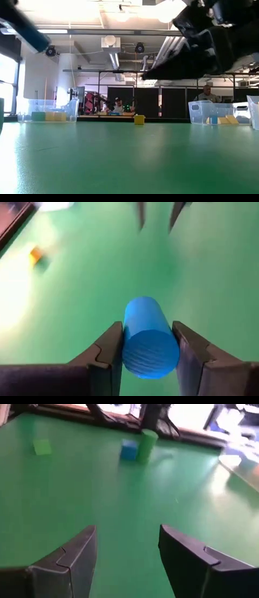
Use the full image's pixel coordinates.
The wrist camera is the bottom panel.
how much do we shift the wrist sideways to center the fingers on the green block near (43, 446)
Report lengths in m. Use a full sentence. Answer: Laterally, the green block near (43, 446) lies away from the gripper tips by 0.146 m left.
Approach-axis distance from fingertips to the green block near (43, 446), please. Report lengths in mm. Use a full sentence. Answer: Moving straight along its axis, the tool tip reaches the level of the green block near (43, 446) after 256 mm.
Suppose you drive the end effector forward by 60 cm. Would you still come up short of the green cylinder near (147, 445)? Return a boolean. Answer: False
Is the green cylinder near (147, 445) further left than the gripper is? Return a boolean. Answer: False
